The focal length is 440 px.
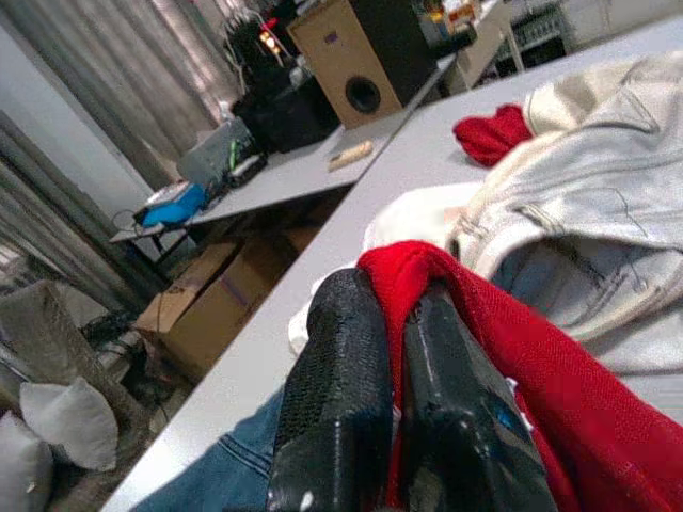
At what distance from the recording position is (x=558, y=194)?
0.367 meters

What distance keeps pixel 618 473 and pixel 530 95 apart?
654 mm

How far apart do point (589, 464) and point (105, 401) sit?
1286mm

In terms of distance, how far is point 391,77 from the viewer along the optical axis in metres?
1.094

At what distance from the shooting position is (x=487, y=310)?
0.301 ft

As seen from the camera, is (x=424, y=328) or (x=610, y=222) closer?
(x=424, y=328)

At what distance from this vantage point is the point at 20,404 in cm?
119.2

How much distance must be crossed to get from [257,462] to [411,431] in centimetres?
32.9

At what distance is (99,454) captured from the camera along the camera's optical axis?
3.548ft

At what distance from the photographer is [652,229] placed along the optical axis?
351 mm

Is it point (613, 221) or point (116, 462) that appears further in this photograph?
point (116, 462)

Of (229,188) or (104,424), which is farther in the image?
(229,188)

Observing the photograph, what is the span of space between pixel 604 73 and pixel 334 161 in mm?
630

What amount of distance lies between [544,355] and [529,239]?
0.242m

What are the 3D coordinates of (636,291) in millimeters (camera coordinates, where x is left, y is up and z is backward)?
(-227, -28, -336)

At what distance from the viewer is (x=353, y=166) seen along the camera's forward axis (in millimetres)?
1011

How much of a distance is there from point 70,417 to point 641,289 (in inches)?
49.05

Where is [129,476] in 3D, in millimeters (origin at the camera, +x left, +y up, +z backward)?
(296, -302, -591)

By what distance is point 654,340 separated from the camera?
0.338 meters

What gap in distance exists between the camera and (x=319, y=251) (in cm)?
78.3

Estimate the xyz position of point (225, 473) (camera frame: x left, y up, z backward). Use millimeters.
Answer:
(96, -174, -346)

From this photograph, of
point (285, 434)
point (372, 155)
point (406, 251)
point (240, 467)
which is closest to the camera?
point (285, 434)

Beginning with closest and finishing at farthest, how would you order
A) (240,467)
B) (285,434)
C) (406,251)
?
(285,434) → (406,251) → (240,467)
